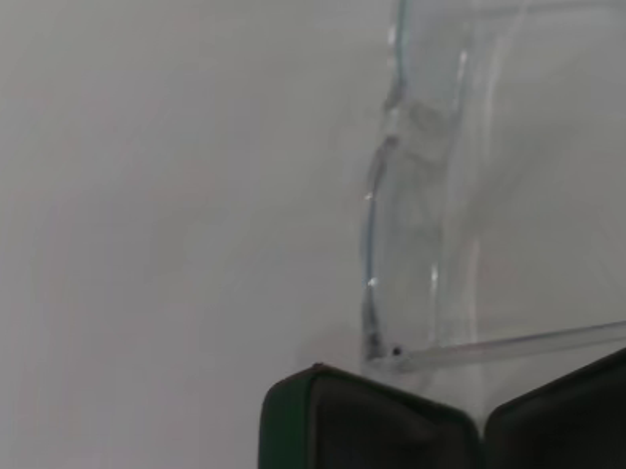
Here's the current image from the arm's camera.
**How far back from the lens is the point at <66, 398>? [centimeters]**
32.3 centimeters.

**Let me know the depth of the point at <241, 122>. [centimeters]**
34.4 centimeters.

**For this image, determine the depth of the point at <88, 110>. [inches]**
14.8 inches.

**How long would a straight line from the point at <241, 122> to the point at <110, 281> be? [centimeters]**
7.1 centimeters.

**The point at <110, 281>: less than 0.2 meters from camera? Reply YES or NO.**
NO.

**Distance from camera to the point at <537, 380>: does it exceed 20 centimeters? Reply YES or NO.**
YES.

